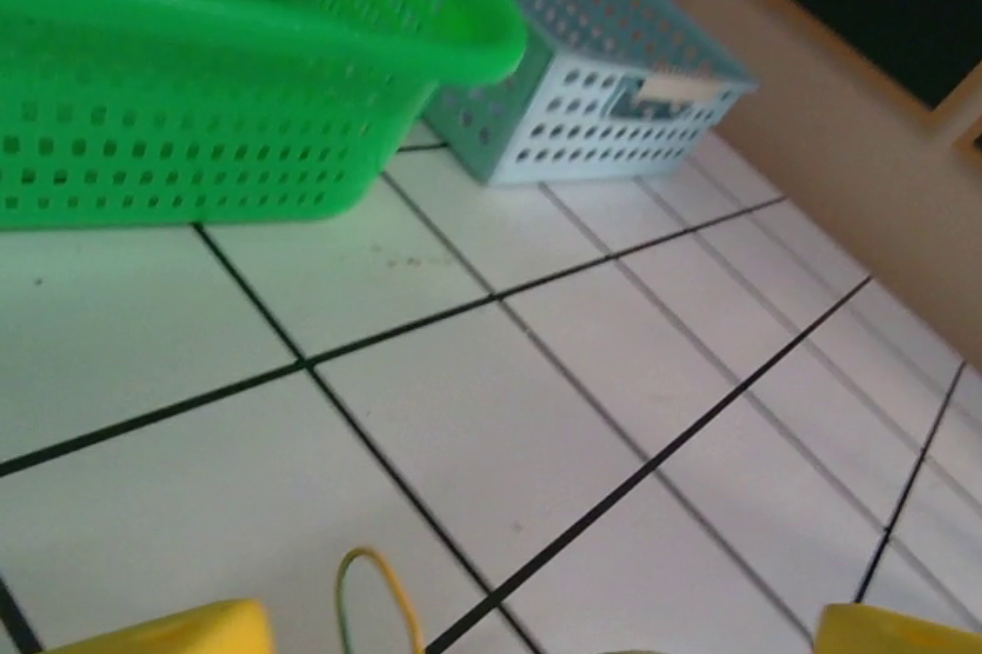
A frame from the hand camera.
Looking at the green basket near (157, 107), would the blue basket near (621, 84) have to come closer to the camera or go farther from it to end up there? Closer
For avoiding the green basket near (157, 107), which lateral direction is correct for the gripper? Right
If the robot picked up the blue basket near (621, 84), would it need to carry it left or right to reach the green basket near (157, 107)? Left
